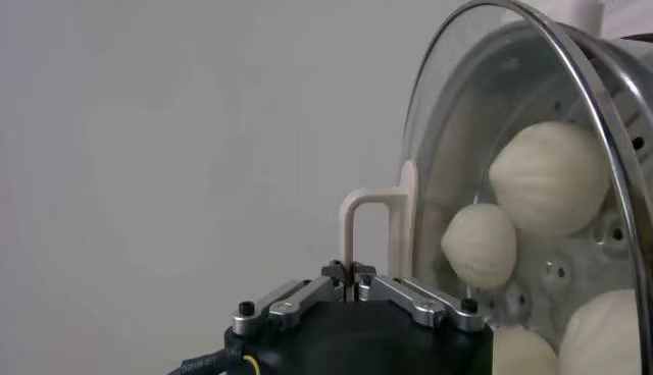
Q: Please compute the straight-line distance between the spot at pixel (332, 156) and the spot at pixel (99, 282). (Unit: cm) Number only.
A: 41.8
Q: Assess if the spot at pixel (13, 165) is at a larger distance from the camera than the spot at pixel (523, 182). Yes or no?
A: Yes
Q: How far back from the lens is the spot at pixel (332, 156)? (Unit: cm) Number only.
A: 53.0
Q: distance camera the spot at pixel (151, 208)
(Unit: cm) Number only.
A: 51.6
